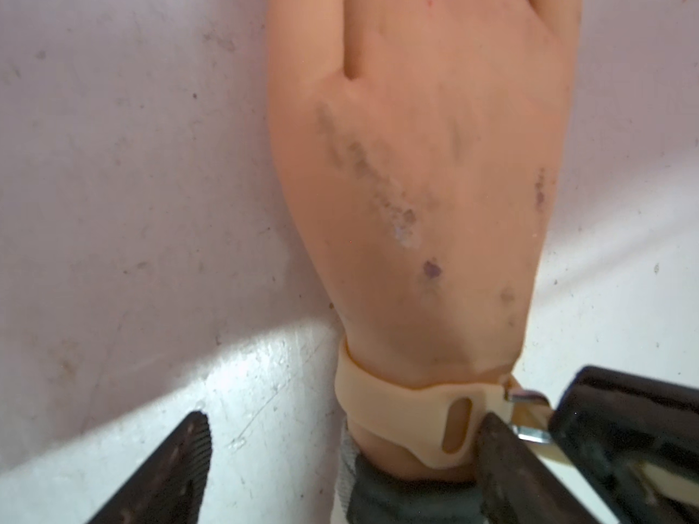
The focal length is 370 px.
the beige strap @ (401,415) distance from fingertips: 1.9 cm
